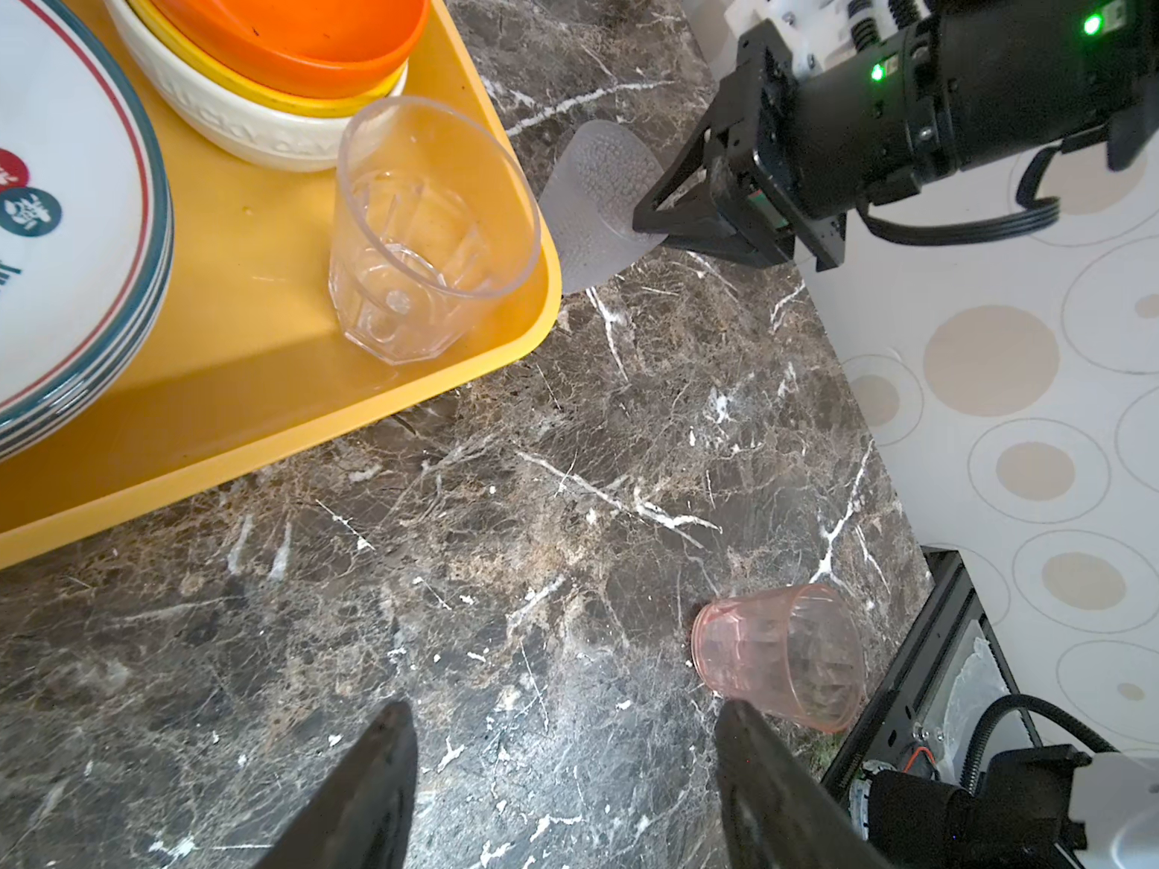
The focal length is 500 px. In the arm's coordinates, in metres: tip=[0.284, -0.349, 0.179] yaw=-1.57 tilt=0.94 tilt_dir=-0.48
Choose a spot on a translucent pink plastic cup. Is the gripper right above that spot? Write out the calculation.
Translucent pink plastic cup: pixel (778, 657)
Spot straight below the gripper: (366, 677)
Offset right in the image ≈ 0.203 m
Offset up in the image ≈ 0.004 m
Image right, in the arm's axes = (cos(yaw), sin(yaw)) = (cos(-1.57), sin(-1.57)) = (0.001, -1.000)
Image up, in the arm's axes = (-sin(yaw), cos(yaw)) = (1.000, 0.001)
Move = offset right × image right + offset up × image up = 0.203 × (0.001, -1.000) + 0.004 × (1.000, 0.001) = (0.004, -0.203) m
Goal = tip + move = (0.284, -0.349) + (0.004, -0.203) = (0.288, -0.552) m
Distance to move = √(0.004² + (-0.203)²) = 0.203 m
Lined up (within 0.02 m)? 0.203 ≥ 0.02, so no
